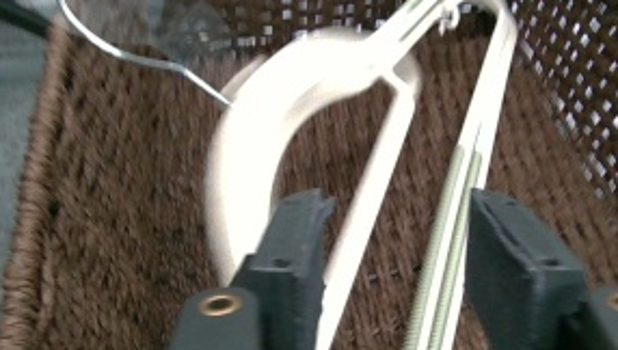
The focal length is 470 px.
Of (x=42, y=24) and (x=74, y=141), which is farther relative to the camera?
(x=42, y=24)

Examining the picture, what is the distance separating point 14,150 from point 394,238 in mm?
1033

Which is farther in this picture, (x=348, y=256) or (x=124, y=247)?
(x=348, y=256)

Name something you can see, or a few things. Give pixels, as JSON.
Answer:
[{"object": "cream plastic clothes hanger", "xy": [256, 126]}]

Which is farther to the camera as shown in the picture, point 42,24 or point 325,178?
point 42,24

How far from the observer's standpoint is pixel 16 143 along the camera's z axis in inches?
41.19

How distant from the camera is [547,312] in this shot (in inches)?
2.77

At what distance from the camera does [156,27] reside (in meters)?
0.300

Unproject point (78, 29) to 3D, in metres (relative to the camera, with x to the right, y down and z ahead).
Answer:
(-0.079, -0.050, 0.172)

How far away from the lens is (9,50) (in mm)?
1213

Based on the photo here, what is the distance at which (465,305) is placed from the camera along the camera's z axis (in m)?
0.227

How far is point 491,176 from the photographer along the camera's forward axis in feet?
0.879

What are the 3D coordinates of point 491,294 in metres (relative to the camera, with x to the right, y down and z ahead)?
(0.035, 0.023, 0.086)

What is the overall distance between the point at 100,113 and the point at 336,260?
126 millimetres

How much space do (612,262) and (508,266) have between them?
20.2 cm

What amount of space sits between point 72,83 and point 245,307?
126 millimetres

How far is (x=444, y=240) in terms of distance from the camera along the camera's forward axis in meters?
0.244

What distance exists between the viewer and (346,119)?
0.294 m
